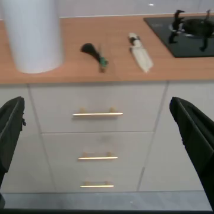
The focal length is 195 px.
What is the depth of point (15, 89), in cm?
53.5
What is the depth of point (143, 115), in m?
0.61
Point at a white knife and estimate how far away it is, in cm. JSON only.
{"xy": [139, 53], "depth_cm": 56.9}
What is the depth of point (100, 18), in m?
0.89
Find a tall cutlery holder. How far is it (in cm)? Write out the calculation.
Position in the image: (31, 36)
Opposite edges: (8, 38), (59, 31)
Apparent span = √((59 - 8)² + (38 - 31)²) = 51 px
Real span ≈ 12.6 cm
Distance from the camera = focal length × real span / apparent span = 195 × 12.6 / 51 = 48.2 cm
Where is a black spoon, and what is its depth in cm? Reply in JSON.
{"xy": [94, 53], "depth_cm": 57.3}
